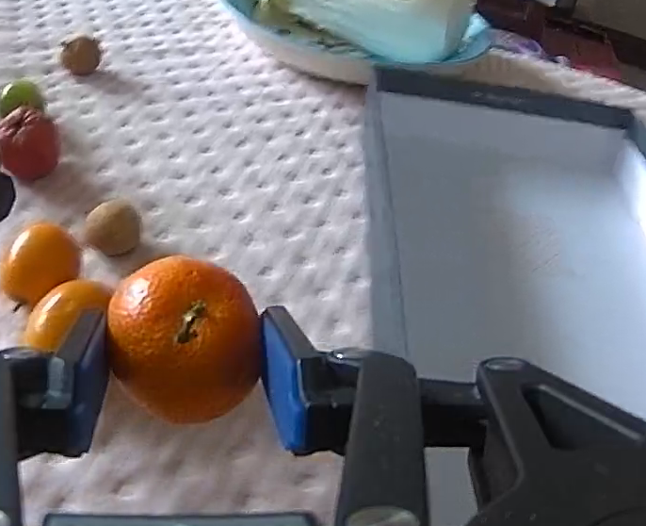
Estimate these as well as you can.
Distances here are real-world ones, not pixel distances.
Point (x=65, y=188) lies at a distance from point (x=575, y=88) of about 0.401 metres.
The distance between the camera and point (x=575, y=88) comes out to 0.526 metres.
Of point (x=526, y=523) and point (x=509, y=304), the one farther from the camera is point (x=509, y=304).
